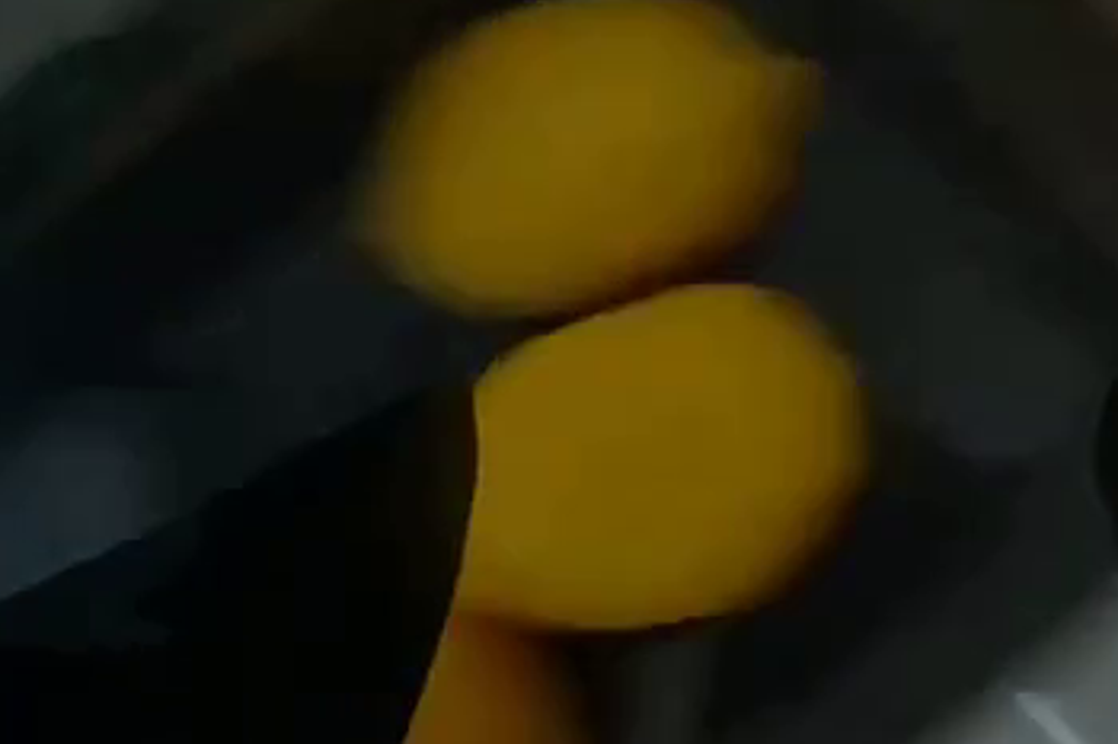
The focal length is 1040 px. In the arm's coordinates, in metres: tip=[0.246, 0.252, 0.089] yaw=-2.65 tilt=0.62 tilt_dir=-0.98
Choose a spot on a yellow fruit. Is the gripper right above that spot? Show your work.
Yellow fruit: at (672, 419)
Going straight down, the gripper lands at: (800, 470)
Offset right in the picture ~ -0.019 m
Offset up in the picture ~ 0.008 m
Picture right, in the arm's axes = (cos(yaw), sin(yaw)) = (cos(-2.65), sin(-2.65)) = (-0.882, -0.472)
Picture up, in the arm's axes = (-sin(yaw), cos(yaw)) = (0.472, -0.882)
Move = offset right * picture right + offset up * picture up = -0.019 * (-0.882, -0.472) + 0.008 * (0.472, -0.882) = (0.021, 0.002) m
Target = tip + move = (0.246, 0.252) + (0.021, 0.002) = (0.267, 0.254) m
Length of the move = sqrt(0.021**2 + 0.002**2) = 0.021 m
Lined up (within 0.02 m)? 0.021 >= 0.02, so no
